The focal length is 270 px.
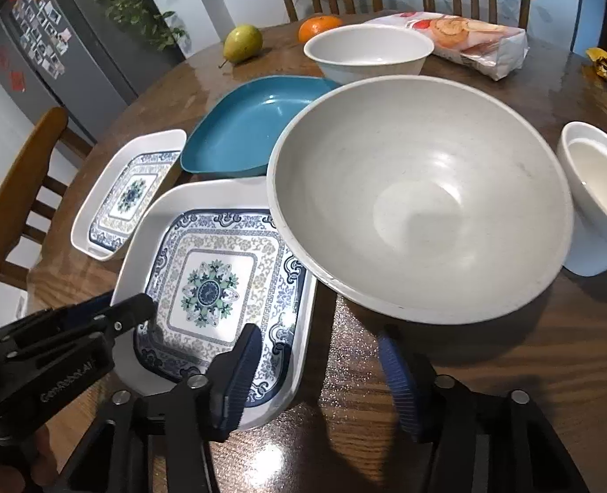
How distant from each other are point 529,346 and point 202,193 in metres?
0.23

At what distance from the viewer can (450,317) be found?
71mm

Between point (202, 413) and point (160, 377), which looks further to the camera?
point (160, 377)

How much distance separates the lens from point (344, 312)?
0.14 metres

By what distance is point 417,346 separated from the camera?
121mm

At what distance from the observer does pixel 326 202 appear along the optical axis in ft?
0.45

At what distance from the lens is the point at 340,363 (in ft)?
0.42

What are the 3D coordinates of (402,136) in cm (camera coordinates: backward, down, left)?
(-14.8, -6.8, -5.9)

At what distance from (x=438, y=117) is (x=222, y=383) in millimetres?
173

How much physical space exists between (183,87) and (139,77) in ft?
2.94

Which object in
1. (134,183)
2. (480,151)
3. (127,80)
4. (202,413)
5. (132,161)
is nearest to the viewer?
(202,413)

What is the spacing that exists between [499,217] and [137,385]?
23.8 cm

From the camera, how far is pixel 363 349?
12.8 cm

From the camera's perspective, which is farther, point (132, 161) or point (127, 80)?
point (127, 80)

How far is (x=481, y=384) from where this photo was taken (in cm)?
10.2

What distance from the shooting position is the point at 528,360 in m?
0.10

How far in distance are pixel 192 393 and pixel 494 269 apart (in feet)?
0.45

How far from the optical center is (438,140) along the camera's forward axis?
0.14m

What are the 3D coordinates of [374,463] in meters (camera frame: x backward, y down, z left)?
(-0.098, 0.106, -0.033)

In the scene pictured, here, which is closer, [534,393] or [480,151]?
[534,393]

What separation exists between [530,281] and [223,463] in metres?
0.17

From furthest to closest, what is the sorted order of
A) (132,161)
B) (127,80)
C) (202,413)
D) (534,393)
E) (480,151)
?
(127,80), (132,161), (480,151), (534,393), (202,413)

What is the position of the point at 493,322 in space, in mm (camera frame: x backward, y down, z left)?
(-114, 39, -101)
